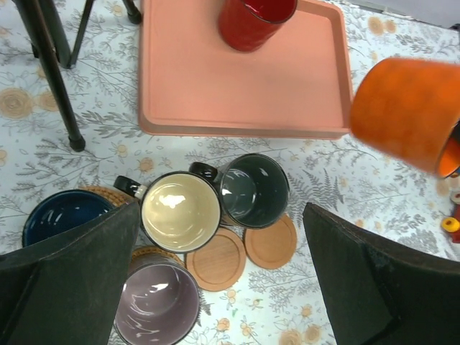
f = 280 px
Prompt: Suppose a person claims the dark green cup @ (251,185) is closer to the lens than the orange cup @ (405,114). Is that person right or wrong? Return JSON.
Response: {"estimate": "wrong"}

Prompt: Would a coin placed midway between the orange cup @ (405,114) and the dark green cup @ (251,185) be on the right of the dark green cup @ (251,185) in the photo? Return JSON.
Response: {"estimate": "yes"}

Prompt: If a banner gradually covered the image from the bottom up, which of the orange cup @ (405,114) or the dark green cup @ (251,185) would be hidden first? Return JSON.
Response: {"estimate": "the dark green cup"}

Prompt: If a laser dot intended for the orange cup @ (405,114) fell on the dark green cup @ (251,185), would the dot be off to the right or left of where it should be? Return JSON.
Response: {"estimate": "left"}

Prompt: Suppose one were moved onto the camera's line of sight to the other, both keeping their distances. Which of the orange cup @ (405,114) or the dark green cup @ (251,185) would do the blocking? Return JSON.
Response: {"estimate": "the orange cup"}

